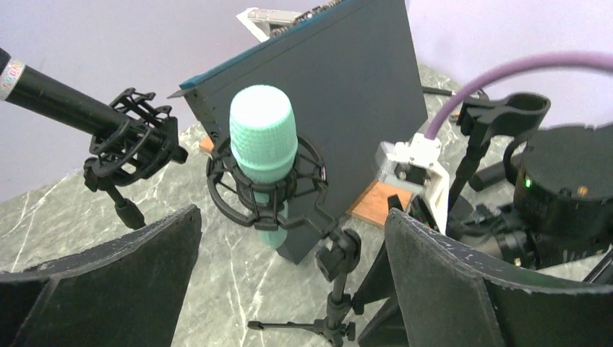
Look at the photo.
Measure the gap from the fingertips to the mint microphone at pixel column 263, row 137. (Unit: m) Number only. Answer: 0.058
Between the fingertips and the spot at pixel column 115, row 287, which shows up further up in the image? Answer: the fingertips
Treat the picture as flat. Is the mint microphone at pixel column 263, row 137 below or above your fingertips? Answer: above
